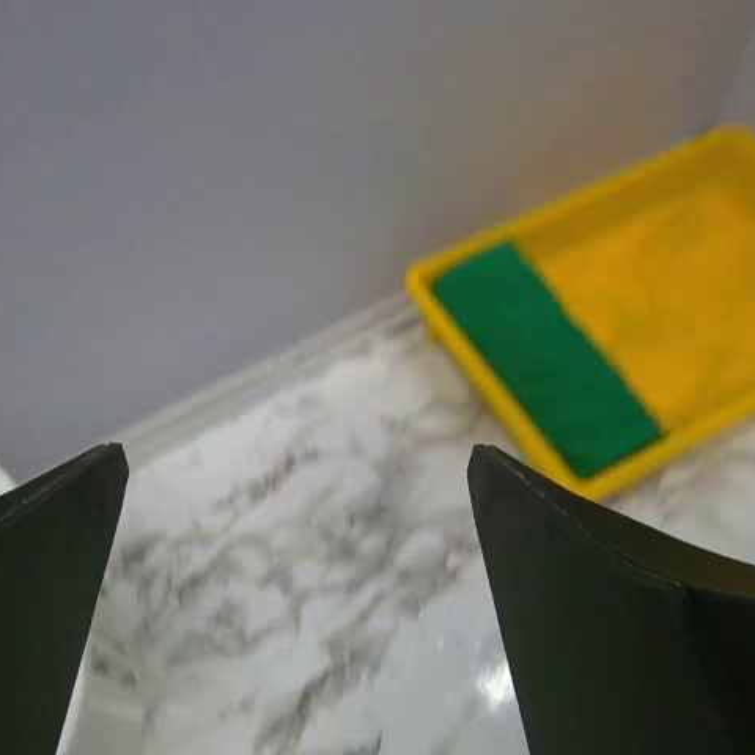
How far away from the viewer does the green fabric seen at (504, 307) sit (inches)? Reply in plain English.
In this image, the depth of the green fabric seen at (504, 307) is roughly 20.0 inches.
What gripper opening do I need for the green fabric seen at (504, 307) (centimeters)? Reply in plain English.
The real width of the green fabric seen at (504, 307) is roughly 7.5 centimeters.
